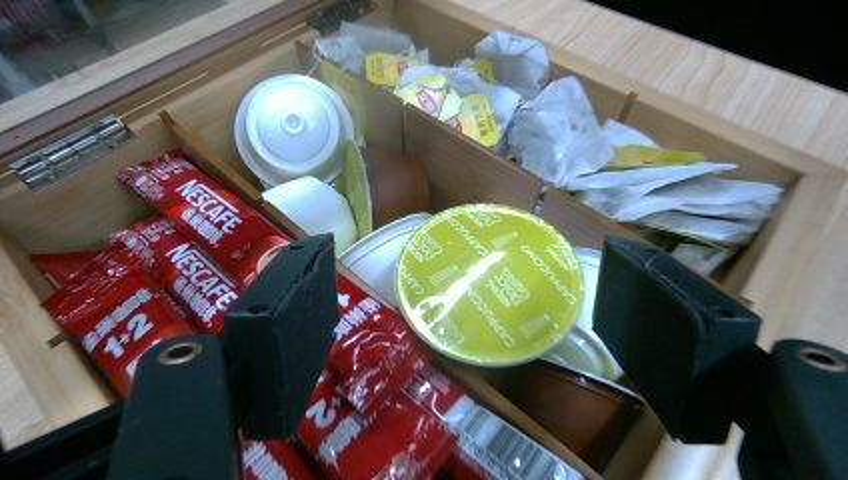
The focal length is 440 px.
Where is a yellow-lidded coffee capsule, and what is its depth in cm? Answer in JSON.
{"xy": [485, 281], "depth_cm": 12.0}
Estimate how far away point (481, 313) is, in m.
0.114
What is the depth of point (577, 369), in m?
0.129
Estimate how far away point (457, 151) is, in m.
0.173
